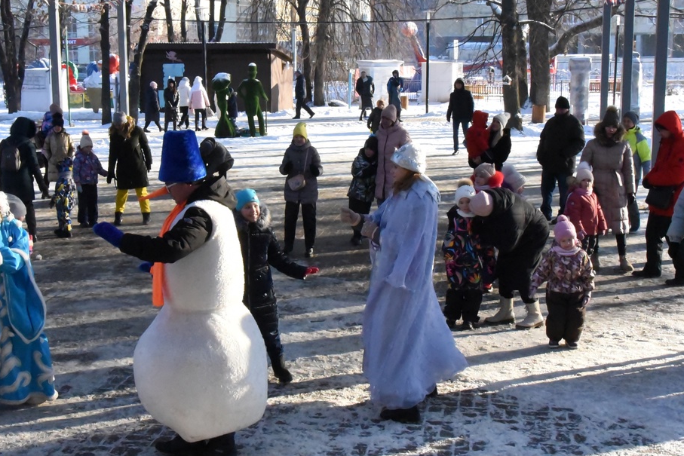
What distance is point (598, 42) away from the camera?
2448 inches

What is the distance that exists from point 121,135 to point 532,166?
8.82 metres

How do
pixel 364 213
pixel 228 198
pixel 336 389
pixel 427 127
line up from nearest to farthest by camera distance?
pixel 228 198 → pixel 336 389 → pixel 364 213 → pixel 427 127

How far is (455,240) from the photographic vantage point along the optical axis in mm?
6787

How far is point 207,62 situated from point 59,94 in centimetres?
1553

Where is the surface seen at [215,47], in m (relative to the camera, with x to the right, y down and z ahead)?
(-4.49, -6.39, 30.91)

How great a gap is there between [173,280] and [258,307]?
1375 millimetres

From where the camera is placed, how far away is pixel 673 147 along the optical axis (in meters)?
8.43

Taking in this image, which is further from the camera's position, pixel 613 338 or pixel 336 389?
pixel 613 338

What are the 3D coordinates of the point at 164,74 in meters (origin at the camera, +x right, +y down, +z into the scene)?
(-6.28, -5.43, 30.90)

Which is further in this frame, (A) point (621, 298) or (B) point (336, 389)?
(A) point (621, 298)

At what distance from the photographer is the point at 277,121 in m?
29.9

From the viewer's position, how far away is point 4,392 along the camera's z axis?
542 centimetres

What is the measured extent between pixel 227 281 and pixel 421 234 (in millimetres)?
1297

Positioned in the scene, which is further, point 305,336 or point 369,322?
point 305,336

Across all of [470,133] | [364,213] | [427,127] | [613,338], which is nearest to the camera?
[613,338]

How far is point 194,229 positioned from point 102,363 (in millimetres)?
2712

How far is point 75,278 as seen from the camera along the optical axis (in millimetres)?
8872

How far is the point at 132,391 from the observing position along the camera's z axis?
5.84 m

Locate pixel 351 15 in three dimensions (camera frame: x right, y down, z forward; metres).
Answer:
(0.42, -9.09, 37.39)

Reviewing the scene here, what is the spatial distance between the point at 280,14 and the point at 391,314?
40268mm

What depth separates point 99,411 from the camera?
548 centimetres

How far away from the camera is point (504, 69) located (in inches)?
1004
